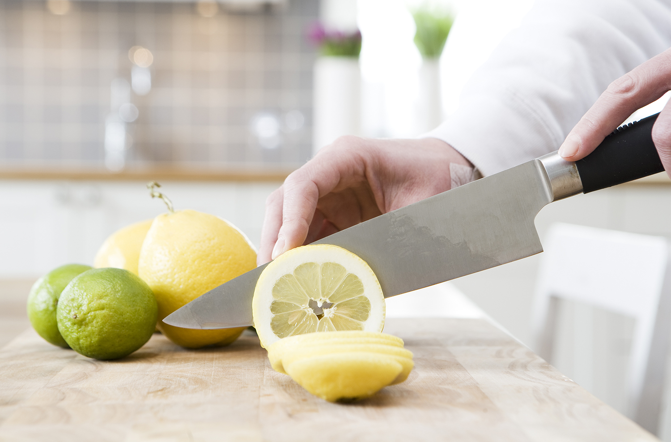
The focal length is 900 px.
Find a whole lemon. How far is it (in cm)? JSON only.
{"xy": [193, 267], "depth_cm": 50.5}
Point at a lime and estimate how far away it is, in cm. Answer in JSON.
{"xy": [106, 314], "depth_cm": 47.2}
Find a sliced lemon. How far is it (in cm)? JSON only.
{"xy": [341, 348], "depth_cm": 41.6}
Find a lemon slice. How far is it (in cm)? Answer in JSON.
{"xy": [316, 295], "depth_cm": 48.1}
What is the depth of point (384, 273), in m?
0.511
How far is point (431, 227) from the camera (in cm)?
50.7
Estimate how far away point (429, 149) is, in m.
0.596
